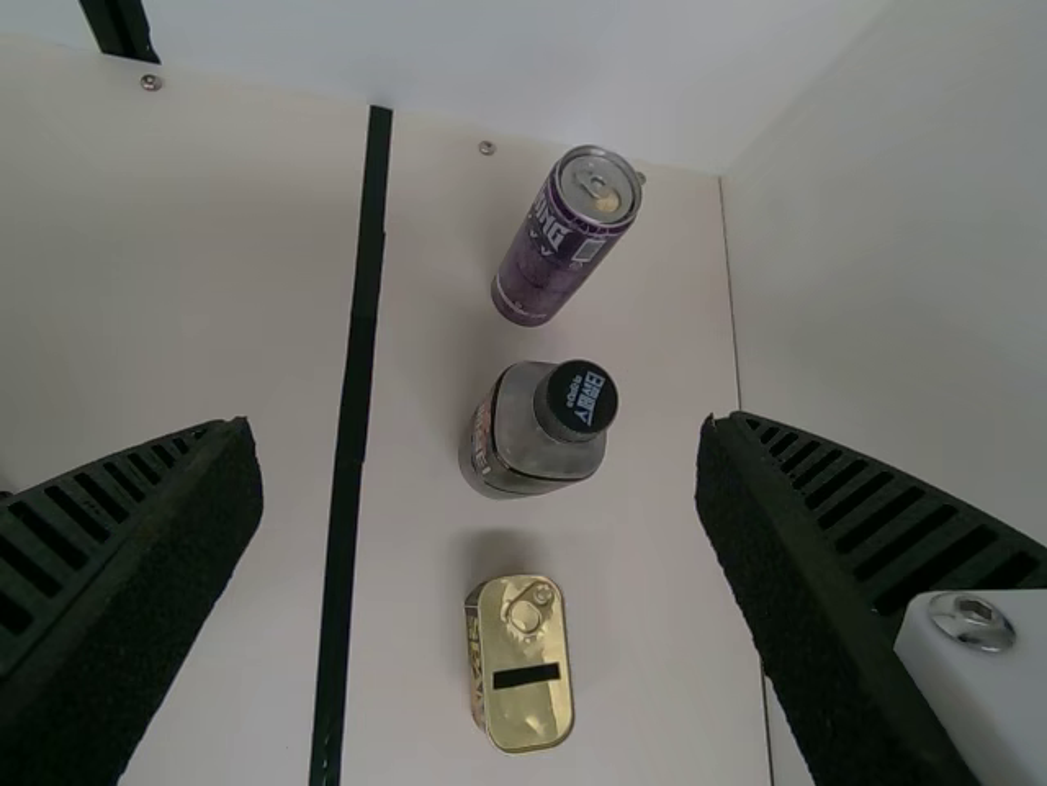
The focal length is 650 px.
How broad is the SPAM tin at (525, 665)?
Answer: 60 millimeters
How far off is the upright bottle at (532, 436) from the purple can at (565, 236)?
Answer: 125 millimeters
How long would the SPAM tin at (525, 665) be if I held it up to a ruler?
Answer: 98 millimeters
